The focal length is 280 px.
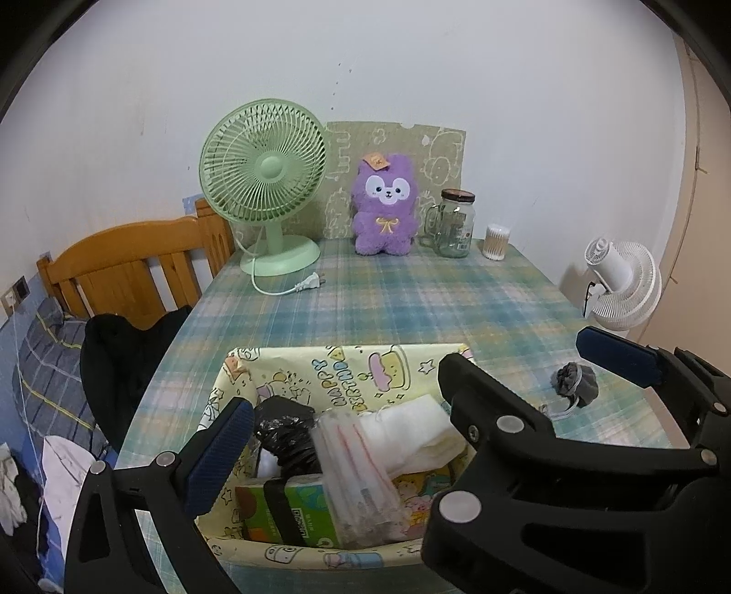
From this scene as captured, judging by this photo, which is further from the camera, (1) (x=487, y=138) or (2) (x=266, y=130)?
(1) (x=487, y=138)

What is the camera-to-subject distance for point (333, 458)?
170 mm

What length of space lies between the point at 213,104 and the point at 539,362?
2.601ft

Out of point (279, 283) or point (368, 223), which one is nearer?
point (279, 283)

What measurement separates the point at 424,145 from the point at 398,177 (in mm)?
116

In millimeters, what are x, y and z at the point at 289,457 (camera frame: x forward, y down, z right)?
(193, 106, -61)

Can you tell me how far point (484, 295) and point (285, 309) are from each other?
1.093ft

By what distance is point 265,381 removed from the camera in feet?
0.735

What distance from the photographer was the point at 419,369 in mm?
223

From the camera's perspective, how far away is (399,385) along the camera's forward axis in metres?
0.230

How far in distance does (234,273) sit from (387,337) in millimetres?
351

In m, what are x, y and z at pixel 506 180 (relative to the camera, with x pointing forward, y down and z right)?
(0.585, -0.351, 0.348)

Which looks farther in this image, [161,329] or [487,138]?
[161,329]

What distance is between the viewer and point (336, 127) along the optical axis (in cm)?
49.8

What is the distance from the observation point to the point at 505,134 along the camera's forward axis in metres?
0.510

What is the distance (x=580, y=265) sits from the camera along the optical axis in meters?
0.742

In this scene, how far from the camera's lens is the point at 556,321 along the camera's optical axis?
40.3 cm

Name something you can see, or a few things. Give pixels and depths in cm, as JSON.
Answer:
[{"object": "crumpled black bag", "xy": [283, 434], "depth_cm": 20.2}, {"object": "yellow cartoon-print fabric basket", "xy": [347, 366], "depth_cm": 21.9}, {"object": "folded white cloth", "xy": [411, 439], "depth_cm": 18.6}, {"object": "green tissue pack", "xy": [293, 507], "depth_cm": 15.0}]
